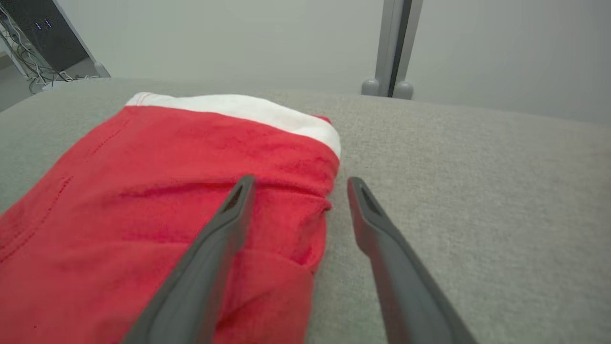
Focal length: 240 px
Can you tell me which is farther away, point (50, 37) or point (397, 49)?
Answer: point (50, 37)
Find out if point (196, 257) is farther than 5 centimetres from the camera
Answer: yes
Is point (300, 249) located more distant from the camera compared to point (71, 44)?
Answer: no
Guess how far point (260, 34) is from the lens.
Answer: 54.6 centimetres
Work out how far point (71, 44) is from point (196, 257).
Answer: 230.8 centimetres
